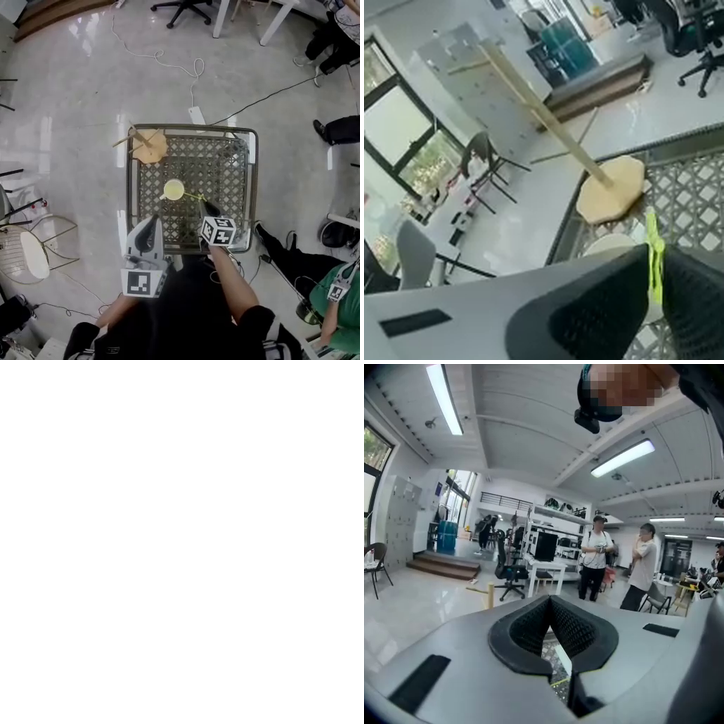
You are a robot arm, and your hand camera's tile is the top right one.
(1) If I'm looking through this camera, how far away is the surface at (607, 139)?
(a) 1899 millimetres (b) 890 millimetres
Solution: (a) 1899 millimetres
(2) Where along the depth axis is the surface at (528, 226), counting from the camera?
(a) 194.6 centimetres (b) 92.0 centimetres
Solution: (a) 194.6 centimetres
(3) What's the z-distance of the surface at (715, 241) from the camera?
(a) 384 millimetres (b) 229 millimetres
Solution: (b) 229 millimetres
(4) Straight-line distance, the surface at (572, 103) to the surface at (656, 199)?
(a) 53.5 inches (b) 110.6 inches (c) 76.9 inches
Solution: (b) 110.6 inches
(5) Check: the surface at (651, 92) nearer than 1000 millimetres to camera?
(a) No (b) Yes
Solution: (a) No
